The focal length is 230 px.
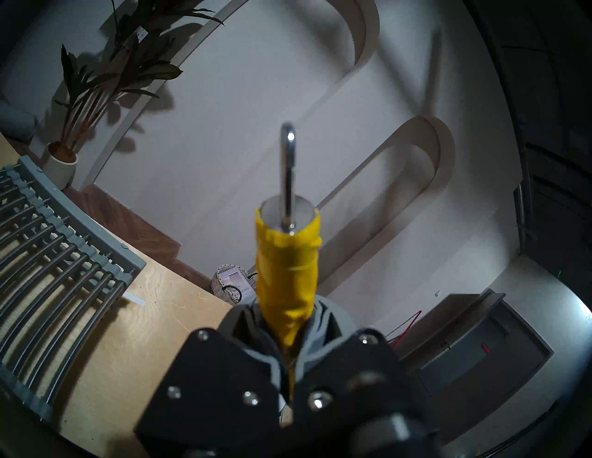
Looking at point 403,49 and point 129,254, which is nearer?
point 129,254

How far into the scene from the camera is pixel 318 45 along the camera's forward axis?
4.417 ft

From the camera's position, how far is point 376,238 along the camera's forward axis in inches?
83.49

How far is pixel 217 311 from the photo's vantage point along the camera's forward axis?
435mm

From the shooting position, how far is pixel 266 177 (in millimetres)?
1498

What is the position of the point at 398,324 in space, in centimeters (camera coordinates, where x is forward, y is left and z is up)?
(303.2, -153.0, -138.2)

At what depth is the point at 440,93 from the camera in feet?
4.831

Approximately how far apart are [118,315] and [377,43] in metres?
1.794

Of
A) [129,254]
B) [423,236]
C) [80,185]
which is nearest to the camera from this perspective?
[129,254]

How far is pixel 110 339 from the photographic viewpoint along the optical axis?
9.42 inches

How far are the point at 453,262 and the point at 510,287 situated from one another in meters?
1.532

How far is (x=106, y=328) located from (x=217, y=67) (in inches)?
61.43

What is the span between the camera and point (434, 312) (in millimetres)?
3131

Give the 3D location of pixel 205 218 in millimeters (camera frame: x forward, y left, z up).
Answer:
(1712, 664, 73)

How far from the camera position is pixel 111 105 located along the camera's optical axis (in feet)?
3.566

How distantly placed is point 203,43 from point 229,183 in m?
0.923

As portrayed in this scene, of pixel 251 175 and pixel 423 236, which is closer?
pixel 251 175

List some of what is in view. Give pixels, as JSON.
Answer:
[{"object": "knife", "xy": [288, 266]}]
